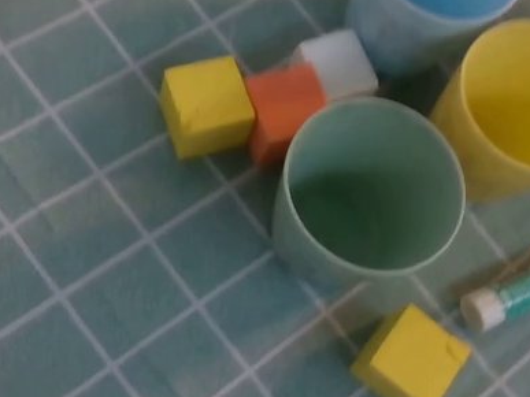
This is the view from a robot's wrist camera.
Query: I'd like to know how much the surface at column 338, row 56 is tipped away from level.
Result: Around 3°
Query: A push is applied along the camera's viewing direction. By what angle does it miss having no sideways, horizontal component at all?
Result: Around 22°
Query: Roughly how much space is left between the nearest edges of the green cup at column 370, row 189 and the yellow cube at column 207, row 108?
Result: Around 2.3 cm
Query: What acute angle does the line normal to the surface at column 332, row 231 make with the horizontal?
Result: Around 83°
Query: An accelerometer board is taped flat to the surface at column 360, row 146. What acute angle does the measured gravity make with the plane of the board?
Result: Around 4°
